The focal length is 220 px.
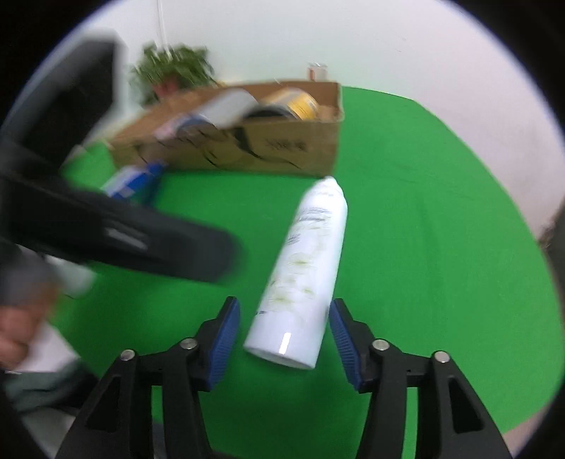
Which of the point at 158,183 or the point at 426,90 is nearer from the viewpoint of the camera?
the point at 158,183

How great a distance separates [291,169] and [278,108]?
0.08 m

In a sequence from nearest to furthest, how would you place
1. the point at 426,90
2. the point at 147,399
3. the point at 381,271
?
the point at 147,399
the point at 381,271
the point at 426,90

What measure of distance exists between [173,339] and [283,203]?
0.17 meters

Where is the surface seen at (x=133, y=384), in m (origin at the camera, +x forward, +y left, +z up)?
(0.044, 0.047, -0.044)

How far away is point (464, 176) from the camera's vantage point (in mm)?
274

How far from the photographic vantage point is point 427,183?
0.827ft

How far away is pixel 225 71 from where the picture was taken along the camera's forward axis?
815 mm

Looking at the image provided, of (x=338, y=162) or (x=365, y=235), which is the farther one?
(x=338, y=162)

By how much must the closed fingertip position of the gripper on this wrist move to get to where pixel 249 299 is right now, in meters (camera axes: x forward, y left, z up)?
(0.038, 0.029, -0.008)

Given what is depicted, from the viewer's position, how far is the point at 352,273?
0.576 ft

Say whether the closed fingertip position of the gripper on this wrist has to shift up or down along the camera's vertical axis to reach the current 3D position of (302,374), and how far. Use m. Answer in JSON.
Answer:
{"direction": "down", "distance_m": 0.051}

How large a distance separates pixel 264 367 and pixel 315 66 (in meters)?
1.03

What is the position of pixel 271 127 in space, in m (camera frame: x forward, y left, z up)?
(0.203, 0.013, 0.122)

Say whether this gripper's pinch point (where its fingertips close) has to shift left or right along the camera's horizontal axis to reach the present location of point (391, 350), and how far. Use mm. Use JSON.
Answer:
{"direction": "right", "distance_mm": 41}

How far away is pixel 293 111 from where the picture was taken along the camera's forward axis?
0.22 m

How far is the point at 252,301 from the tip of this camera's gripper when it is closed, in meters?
0.05

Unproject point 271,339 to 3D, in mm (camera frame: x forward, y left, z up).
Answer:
(104, 7, -49)

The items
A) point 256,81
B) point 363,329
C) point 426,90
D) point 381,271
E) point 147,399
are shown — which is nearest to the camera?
point 147,399

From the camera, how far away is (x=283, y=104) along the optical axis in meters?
0.22

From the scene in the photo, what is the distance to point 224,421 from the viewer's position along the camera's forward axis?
0.10m

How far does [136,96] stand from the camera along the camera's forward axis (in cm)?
72.4

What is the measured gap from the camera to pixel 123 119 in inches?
28.25

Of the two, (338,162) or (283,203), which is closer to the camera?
(283,203)

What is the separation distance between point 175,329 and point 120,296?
0.08m

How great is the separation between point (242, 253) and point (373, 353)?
0.489ft

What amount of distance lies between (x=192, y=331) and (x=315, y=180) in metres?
0.21
